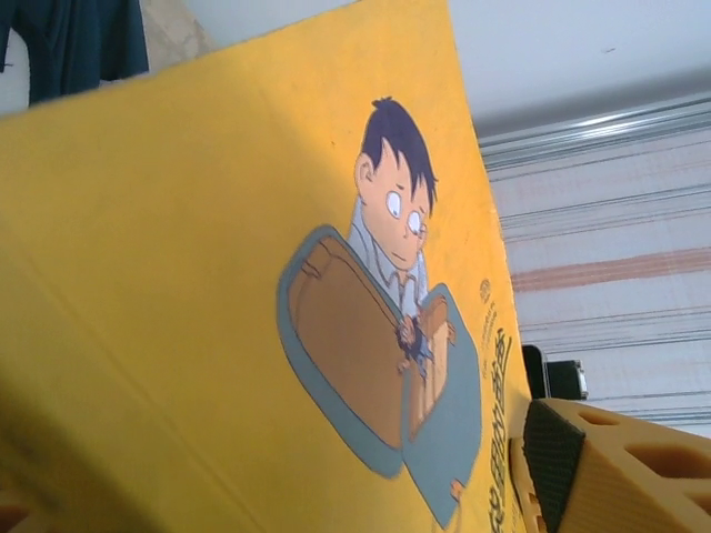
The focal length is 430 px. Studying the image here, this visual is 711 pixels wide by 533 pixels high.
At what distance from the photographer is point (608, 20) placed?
602 millimetres

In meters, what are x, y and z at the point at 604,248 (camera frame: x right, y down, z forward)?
(0.413, -0.025, 0.698)

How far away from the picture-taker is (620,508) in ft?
0.203

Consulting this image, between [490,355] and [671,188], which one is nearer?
[490,355]

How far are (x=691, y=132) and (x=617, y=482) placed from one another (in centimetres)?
85.8

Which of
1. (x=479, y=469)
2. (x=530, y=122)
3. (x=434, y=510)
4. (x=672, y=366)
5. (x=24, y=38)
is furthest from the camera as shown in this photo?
(x=530, y=122)

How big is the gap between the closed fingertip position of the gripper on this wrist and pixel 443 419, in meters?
0.031

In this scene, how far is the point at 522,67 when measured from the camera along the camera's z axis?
67.3cm

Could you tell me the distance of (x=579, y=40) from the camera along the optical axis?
0.632 meters

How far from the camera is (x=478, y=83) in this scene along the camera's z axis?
702 millimetres

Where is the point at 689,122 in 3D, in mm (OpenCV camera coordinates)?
(557, -232, 705)

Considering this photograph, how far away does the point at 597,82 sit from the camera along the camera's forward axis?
720 millimetres

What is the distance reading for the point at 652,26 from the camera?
62.0 centimetres

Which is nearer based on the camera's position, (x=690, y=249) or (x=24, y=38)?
(x=24, y=38)

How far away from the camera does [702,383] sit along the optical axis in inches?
24.10

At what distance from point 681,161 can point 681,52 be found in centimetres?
16.9

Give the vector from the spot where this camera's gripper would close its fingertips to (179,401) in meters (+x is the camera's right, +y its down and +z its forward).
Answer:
(-0.022, -0.017, -0.040)

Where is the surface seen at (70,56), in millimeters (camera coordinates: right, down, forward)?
(-160, -119, 244)

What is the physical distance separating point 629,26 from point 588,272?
1.200 feet

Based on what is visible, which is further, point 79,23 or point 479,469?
point 79,23

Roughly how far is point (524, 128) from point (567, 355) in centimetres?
41.7

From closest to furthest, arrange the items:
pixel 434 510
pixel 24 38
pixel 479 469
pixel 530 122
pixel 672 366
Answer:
pixel 434 510
pixel 479 469
pixel 24 38
pixel 672 366
pixel 530 122

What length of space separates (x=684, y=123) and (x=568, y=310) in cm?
36.7

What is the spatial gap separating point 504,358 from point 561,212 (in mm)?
653

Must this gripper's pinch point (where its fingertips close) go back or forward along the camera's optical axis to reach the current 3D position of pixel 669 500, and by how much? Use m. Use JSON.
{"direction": "back", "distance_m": 0.038}

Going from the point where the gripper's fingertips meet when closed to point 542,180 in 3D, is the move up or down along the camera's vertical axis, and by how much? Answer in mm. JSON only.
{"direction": "up", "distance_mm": 181}

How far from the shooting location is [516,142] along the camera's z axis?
77.9cm
